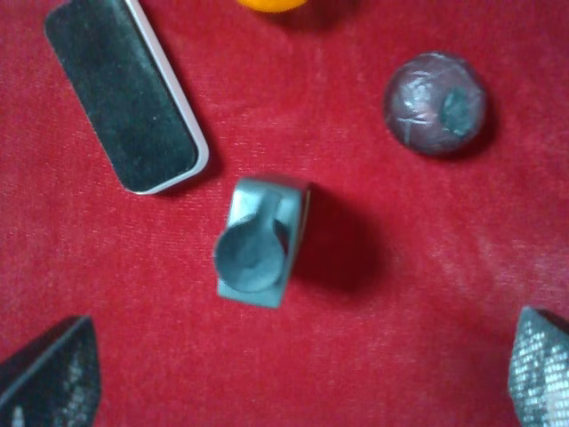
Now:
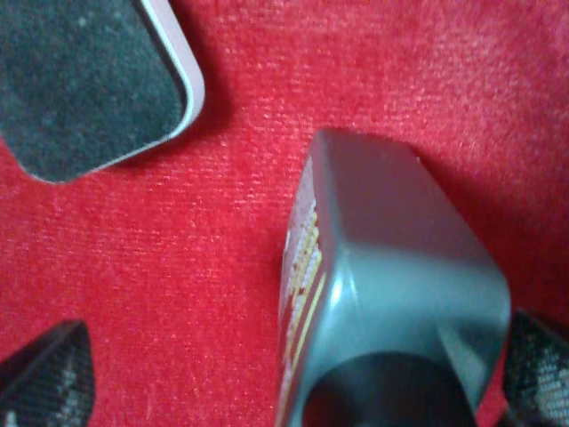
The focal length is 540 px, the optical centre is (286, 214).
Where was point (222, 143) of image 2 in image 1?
[218, 183]
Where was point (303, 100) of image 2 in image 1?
[258, 160]
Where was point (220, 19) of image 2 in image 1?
[218, 123]
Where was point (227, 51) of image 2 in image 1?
[220, 137]
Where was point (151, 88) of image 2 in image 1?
[182, 147]
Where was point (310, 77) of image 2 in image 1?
[261, 149]
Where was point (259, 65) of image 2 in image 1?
[236, 143]
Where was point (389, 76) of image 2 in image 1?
[299, 147]
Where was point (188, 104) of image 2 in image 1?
[199, 155]
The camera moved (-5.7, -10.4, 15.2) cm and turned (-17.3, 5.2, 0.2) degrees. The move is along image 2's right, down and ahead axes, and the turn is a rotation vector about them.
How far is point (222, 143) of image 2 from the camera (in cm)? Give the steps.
In image 1: (218, 183)
Lens distortion: small
With the camera's turn undone = (218, 183) rotated by (17.3, -5.2, -0.2) degrees = (160, 9)
Shift in y = 9 - 143 = -134 px
Pixels from centre = 9 - 214 = -205 px
Depth = (focal length × move down - pixels from centre × move ahead) / shift = (540 × (-10.4) - (-205) × 15.2) / (-134) = (-5616 - (-3116)) / (-134) = -2500 / (-134) = 18.7 cm
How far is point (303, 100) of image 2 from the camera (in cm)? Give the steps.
In image 1: (258, 160)
Lens distortion: small
With the camera's turn undone = (258, 160) rotated by (17.3, -5.2, -0.2) degrees = (203, -17)
Shift in y = -17 - 100 = -117 px
Pixels from centre = -17 - 214 = -231 px
Depth = (focal length × move down - pixels from centre × move ahead) / shift = (540 × (-10.4) - (-231) × 15.2) / (-117) = (-5616 - (-3511.2)) / (-117) = -2104.8 / (-117) = 18.0 cm
